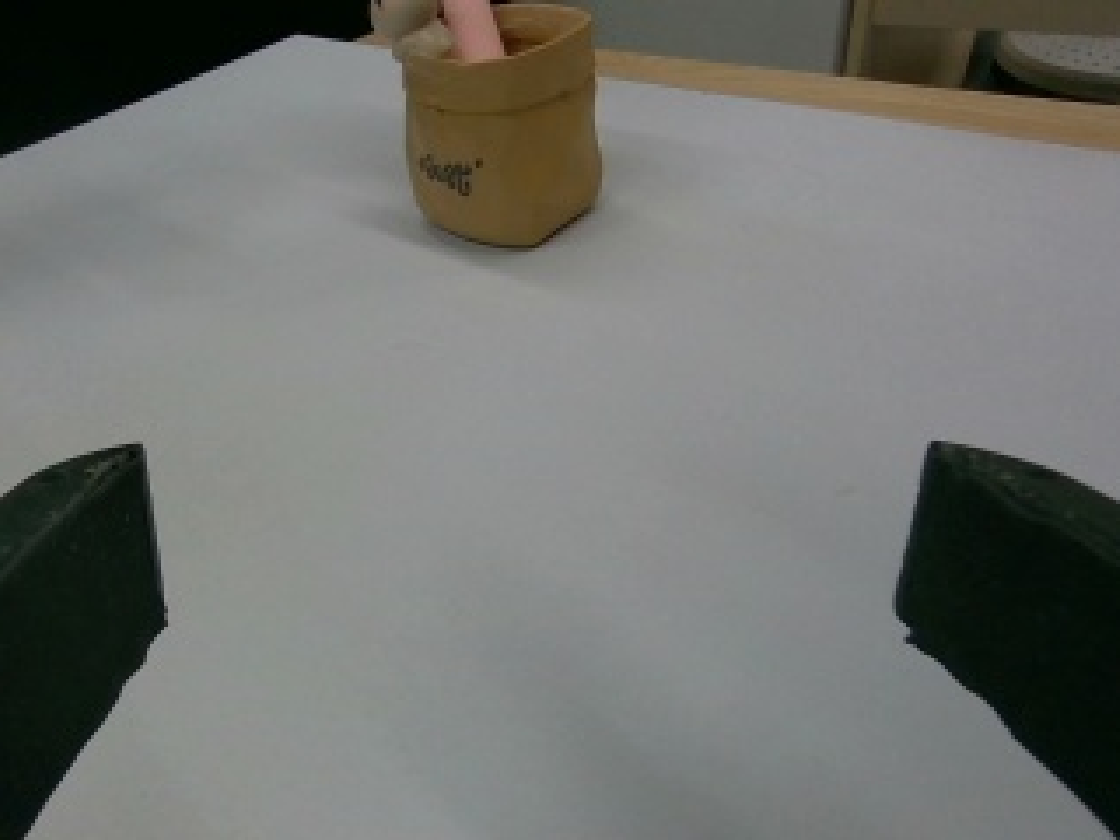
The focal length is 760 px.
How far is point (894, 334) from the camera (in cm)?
23.9
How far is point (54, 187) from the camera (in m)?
0.482
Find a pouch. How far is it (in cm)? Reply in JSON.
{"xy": [498, 134], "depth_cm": 28.8}
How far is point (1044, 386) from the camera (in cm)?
21.1
